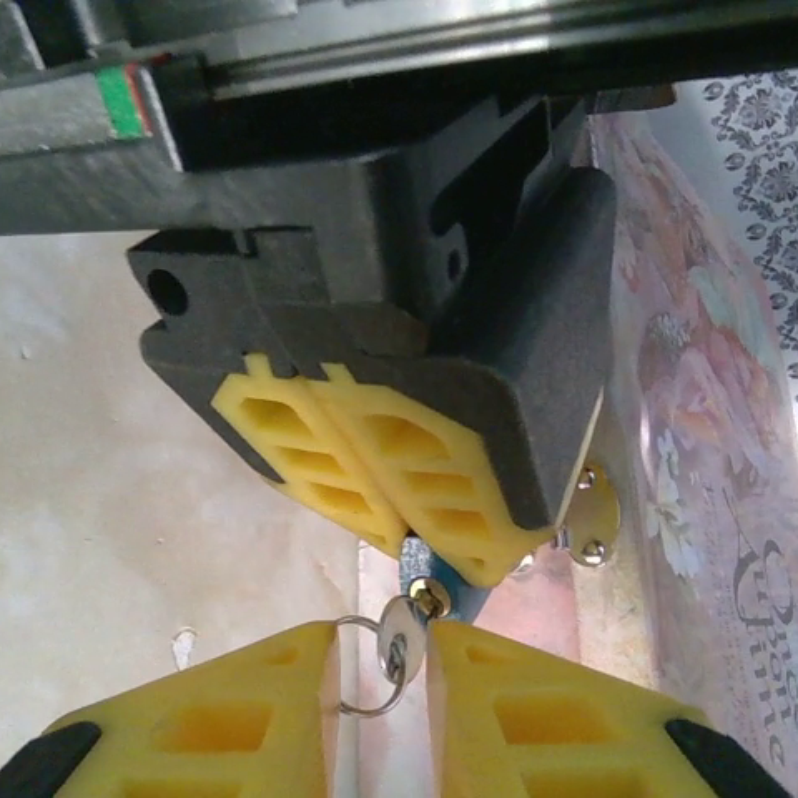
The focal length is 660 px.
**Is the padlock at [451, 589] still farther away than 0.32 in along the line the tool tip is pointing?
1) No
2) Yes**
2)

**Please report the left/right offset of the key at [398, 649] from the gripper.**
0.1 in right.

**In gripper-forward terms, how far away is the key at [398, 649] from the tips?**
0.6 in.

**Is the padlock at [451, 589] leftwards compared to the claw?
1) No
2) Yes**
1)

